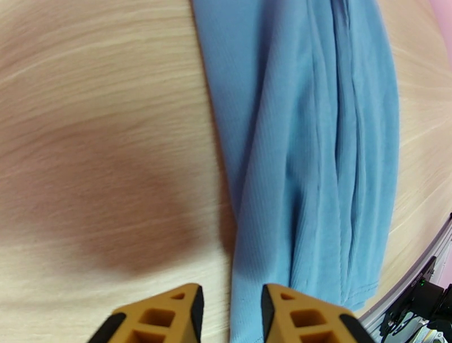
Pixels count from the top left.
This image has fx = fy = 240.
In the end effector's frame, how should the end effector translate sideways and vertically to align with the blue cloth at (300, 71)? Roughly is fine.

4 cm to the right; 8 cm up

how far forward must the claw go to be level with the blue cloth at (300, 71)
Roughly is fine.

7 cm

